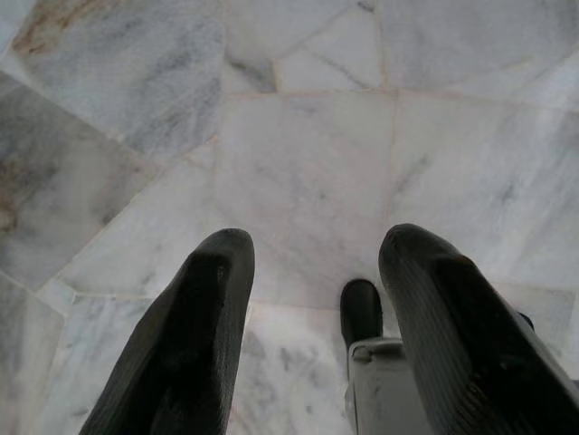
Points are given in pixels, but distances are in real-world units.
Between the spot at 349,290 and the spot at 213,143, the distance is 36.9 centimetres.
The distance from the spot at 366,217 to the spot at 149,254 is 41.0 centimetres.
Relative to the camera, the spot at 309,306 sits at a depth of 67.0 centimetres.
